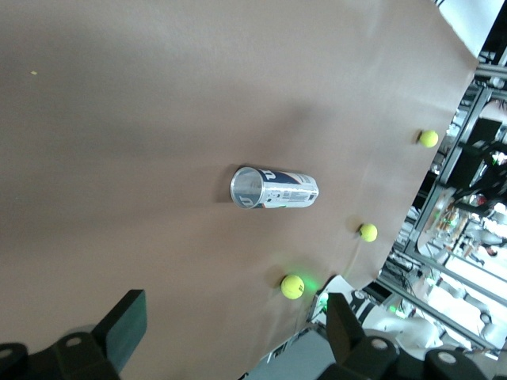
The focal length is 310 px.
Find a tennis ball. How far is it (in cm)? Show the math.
Location: (293, 285)
Endpoints: (292, 275), (292, 298)
Size in pixels = 298 − 275 = 23 px
Physical size ≈ 6.6 cm
Distance from the camera = focal length × physical size / size in pixels = 310 × 6.6 / 23 = 89.0 cm
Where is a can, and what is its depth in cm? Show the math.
Location: (256, 188)
Endpoints: (274, 170), (274, 207)
Size in pixels = 207 − 170 = 37 px
Physical size ≈ 7.2 cm
Distance from the camera = focal length × physical size / size in pixels = 310 × 7.2 / 37 = 60.3 cm
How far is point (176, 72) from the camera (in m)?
0.408
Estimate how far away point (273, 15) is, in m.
0.482
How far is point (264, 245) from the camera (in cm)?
74.9
